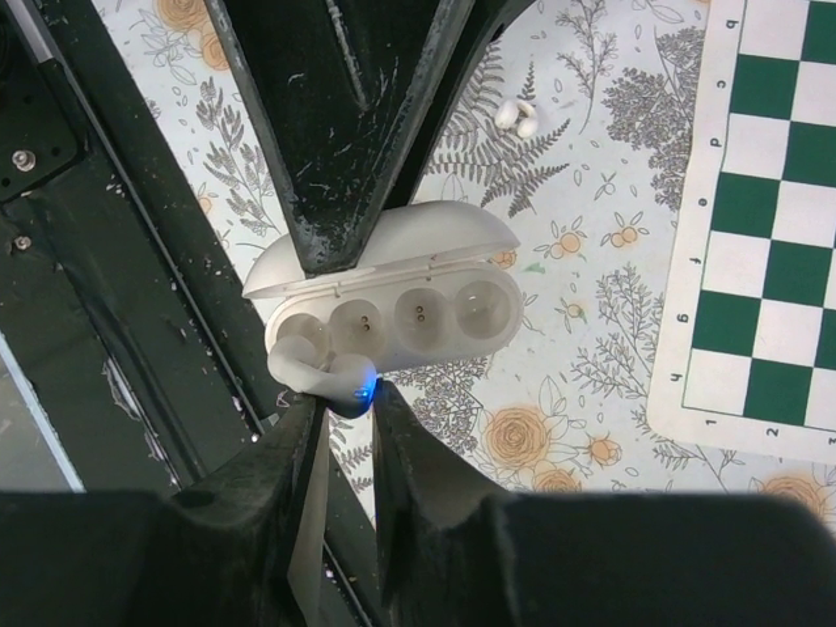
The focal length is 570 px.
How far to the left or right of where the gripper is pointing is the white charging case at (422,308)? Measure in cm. 1.8 cm to the right
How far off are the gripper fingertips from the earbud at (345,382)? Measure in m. 0.015 m
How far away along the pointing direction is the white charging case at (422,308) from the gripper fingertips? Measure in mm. 8 mm
